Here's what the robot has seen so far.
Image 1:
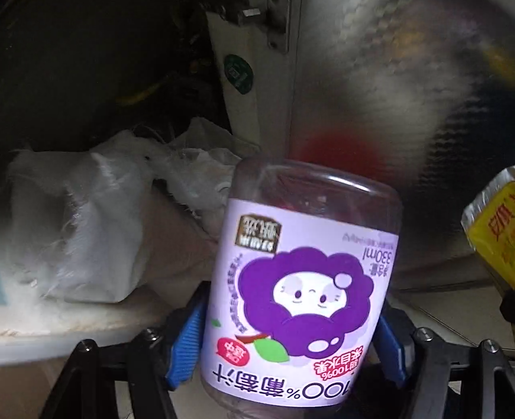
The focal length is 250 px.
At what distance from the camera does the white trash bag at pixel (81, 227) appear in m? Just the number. 0.197
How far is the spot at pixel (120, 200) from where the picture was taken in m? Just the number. 0.212
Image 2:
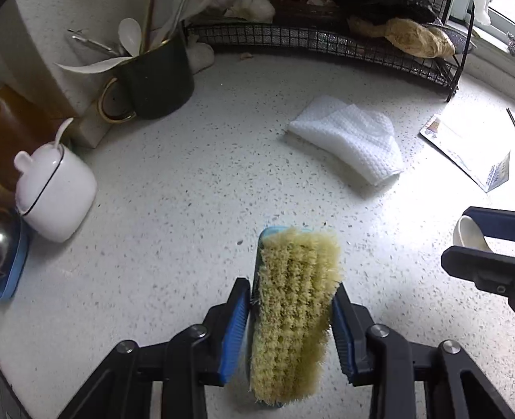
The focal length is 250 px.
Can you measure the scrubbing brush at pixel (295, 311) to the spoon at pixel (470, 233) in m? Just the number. 0.130
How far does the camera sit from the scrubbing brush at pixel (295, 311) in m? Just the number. 0.090
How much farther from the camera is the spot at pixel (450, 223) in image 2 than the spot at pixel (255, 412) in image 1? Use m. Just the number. 0.095
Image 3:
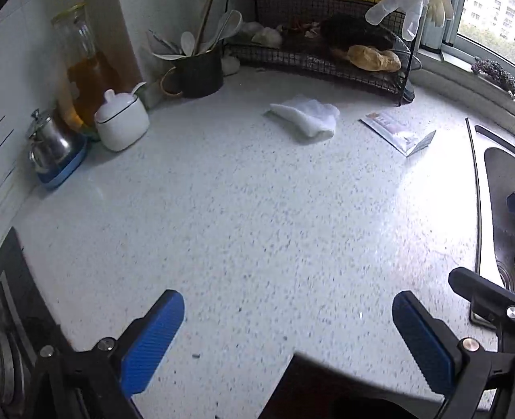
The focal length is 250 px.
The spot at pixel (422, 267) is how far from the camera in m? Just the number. 0.202
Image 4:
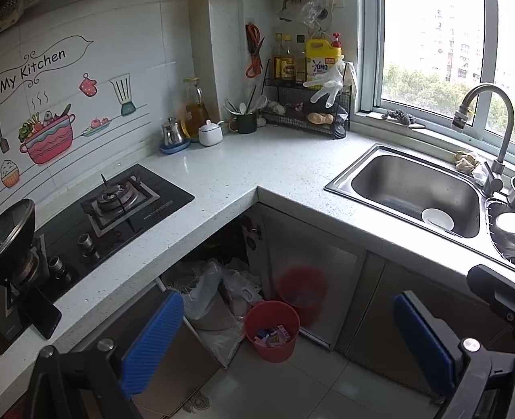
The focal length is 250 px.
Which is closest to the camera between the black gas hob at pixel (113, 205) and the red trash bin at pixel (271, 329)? black gas hob
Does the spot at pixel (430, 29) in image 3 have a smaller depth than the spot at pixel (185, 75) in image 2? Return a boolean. false
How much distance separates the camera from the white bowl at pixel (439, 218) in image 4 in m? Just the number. 0.650
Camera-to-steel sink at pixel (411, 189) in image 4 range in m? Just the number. 0.745
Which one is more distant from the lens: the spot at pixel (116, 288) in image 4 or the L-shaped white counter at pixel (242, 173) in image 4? L-shaped white counter at pixel (242, 173) in image 4
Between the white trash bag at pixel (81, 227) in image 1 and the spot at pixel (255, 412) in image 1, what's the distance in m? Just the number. 0.220
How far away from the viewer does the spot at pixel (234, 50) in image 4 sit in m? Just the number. 0.843
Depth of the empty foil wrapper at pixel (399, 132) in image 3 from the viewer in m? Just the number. 0.320
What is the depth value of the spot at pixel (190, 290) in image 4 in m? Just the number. 0.700
